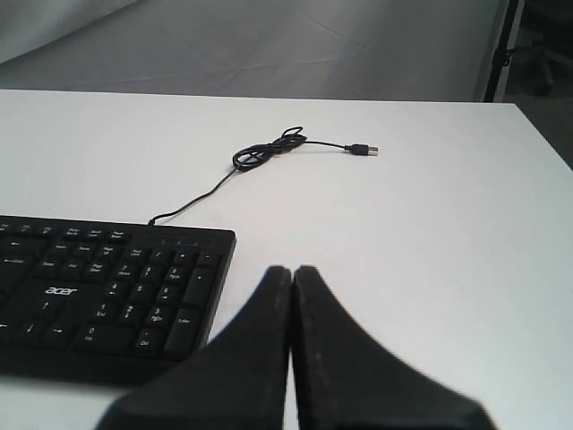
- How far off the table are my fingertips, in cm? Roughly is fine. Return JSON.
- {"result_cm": 17}
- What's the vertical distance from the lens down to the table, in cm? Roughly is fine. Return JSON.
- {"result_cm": 26}
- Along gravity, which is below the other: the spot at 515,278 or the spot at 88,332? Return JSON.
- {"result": "spot at 515,278"}
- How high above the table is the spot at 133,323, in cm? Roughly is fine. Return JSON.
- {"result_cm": 3}
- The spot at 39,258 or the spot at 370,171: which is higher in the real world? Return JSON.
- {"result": "spot at 39,258"}
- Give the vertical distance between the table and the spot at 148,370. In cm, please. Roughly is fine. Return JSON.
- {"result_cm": 2}
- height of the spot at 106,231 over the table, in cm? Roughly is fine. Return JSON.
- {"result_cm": 3}
